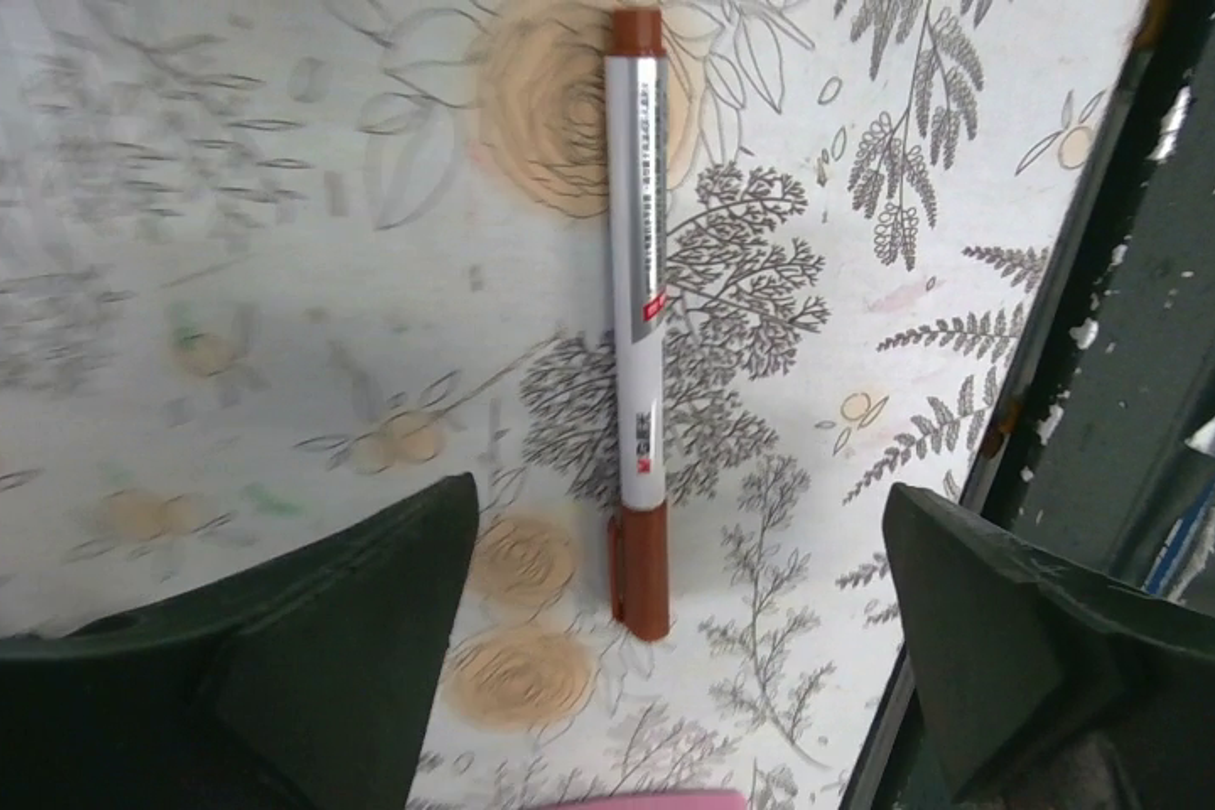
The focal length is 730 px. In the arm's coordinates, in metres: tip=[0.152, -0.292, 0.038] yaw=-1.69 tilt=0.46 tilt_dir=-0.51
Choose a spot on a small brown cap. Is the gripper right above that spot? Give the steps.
Small brown cap: pixel (638, 41)
Going straight down, the gripper lands at: (667, 455)
Gap right in the picture ≈ -0.004 m
Gap up in the picture ≈ 0.086 m
Picture right, in the arm's axes = (cos(yaw), sin(yaw)) = (cos(-1.69), sin(-1.69)) = (-0.119, -0.993)
Picture up, in the arm's axes = (-sin(yaw), cos(yaw)) = (0.993, -0.119)
Move = gap right · picture right + gap up · picture up = -0.004 · (-0.119, -0.993) + 0.086 · (0.993, -0.119) = (0.086, -0.006) m
Target = tip + move = (0.152, -0.292) + (0.086, -0.006) = (0.238, -0.298) m
Length of the move = √(0.086² + (-0.006)²) = 0.086 m
Lined up (within 0.02 m)? 0.086 ≥ 0.02, so no
